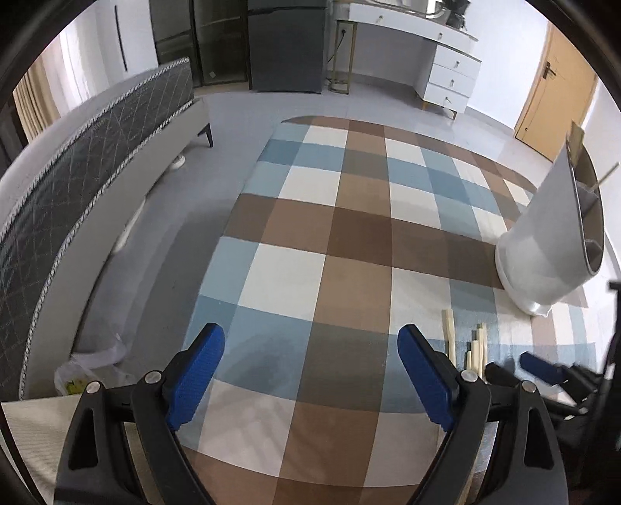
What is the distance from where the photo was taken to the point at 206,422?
13.8cm

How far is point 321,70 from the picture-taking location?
3.817ft

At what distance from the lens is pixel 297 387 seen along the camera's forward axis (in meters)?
0.158

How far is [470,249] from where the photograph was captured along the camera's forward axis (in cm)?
23.1

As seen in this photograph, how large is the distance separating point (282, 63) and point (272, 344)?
165.5 cm

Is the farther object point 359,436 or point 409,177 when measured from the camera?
point 409,177

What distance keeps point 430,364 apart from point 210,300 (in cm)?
17.3

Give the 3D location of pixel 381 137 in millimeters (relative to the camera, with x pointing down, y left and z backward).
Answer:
(-212, -119, -345)

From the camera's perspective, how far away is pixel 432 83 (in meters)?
1.093

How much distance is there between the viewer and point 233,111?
44.81 inches

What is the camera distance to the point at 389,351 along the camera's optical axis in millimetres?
174

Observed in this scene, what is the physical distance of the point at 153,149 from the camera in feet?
1.832

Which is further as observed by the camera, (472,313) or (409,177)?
(409,177)

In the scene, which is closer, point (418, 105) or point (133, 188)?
point (133, 188)

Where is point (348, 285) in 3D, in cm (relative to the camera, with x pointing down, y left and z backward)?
(1.7, -3.3, -20.3)

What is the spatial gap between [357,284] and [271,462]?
0.162 metres

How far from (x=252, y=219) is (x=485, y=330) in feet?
0.855

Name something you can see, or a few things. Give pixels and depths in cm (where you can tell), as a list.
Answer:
- wooden door (555, 85)
- chopsticks (475, 349): 16.8 cm
- crumpled plastic bag (92, 368)
- grey utensil holder (543, 241)
- dark cabinet (283, 42)
- checked tablecloth (349, 241): 22.8 cm
